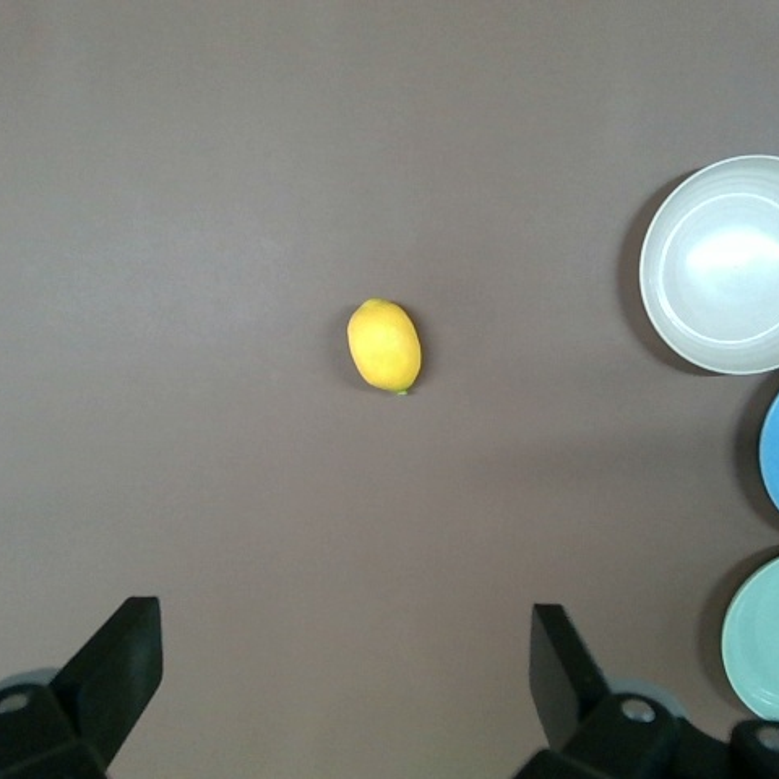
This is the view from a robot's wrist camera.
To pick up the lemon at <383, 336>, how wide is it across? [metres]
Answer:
0.06 m.
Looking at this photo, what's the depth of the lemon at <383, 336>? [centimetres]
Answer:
56 cm.
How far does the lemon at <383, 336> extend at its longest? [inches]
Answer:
4 in.
